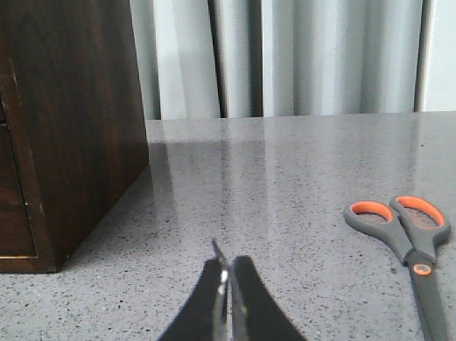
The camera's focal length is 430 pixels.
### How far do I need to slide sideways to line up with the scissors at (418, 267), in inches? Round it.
right by 5

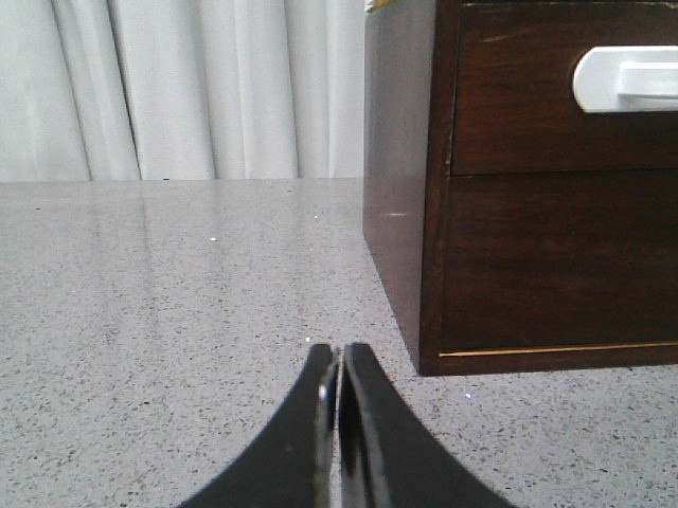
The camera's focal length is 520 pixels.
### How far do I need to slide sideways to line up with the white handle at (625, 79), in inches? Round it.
right by 5

